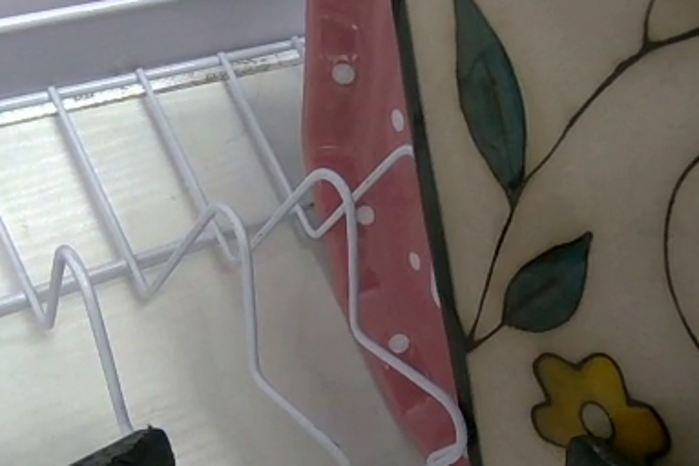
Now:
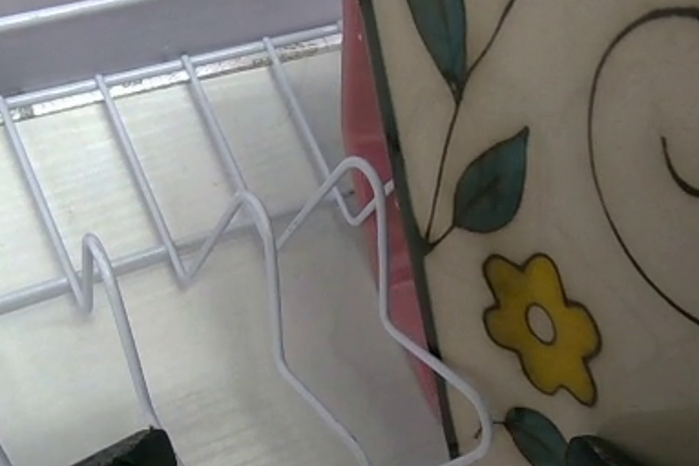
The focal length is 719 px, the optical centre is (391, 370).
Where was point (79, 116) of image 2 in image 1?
[31, 129]
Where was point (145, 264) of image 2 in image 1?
[103, 278]
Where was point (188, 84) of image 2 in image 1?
[143, 98]
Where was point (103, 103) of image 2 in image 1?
[56, 116]
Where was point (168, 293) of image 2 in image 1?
[128, 308]
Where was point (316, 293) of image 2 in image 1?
[279, 305]
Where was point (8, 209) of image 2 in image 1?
out of view
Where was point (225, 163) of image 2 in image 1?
[183, 177]
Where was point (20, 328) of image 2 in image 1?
out of view
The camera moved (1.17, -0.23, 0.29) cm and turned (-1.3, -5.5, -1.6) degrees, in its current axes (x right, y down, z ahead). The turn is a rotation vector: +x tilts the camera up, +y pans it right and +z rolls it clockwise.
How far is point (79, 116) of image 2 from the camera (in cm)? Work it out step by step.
Match in image 1: (31, 129)
Lens distortion: small
Without the rotation = (31, 129) rotated by (1.3, 5.5, 1.6) degrees = (118, 112)
Parallax in x = 118 - 79 = 39 px
Pixels from centre = 118 - 391 = -273 px
Depth = (focal length * move right - pixels from centre * move ahead) / parallax = (719 * 1.17 - (-273) * 0.29) / 39 = (841.23 - (-79.17)) / 39 = 920.4 / 39 = 23.6 cm
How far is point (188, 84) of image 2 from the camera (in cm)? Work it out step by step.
Match in image 1: (143, 98)
Lens distortion: small
Without the rotation = (143, 98) rotated by (1.3, 5.5, 1.6) degrees = (224, 81)
Parallax in x = 224 - 188 = 36 px
Pixels from centre = 224 - 391 = -167 px
Depth = (focal length * move right - pixels from centre * move ahead) / parallax = (719 * 1.17 - (-167) * 0.29) / 36 = (841.23 - (-48.43)) / 36 = 889.66 / 36 = 24.7 cm
